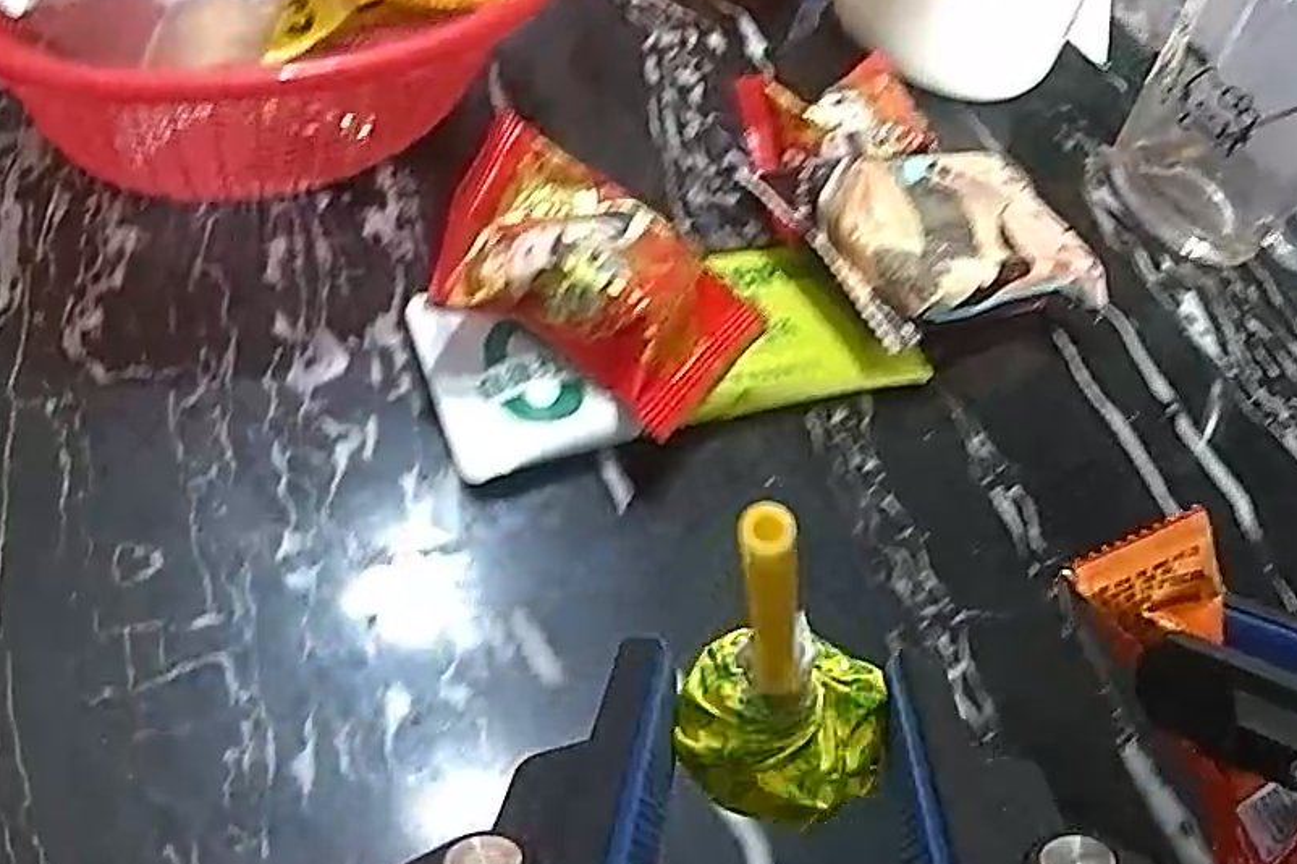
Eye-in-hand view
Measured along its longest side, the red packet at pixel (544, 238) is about 7.4 cm.
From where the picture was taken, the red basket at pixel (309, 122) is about 19.9 cm away.
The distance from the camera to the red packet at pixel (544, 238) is 21.3 cm.
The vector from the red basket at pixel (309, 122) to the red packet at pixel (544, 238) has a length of 6.1 cm.
